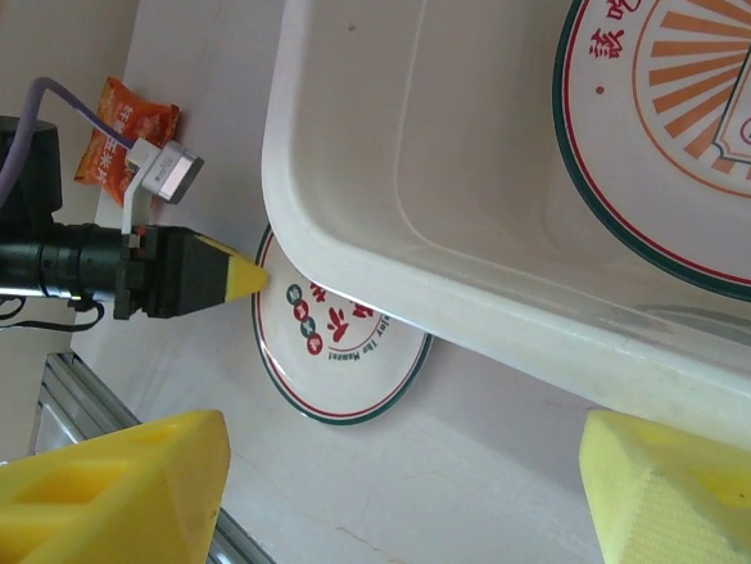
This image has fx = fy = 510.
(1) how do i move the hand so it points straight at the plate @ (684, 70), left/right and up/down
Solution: 11.2cm right / 4.9cm up
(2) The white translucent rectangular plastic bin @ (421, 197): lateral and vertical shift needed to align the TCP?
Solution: 0.6cm right / 0.6cm up
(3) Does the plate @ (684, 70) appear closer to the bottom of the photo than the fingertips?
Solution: no
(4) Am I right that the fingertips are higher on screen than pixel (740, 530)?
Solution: yes
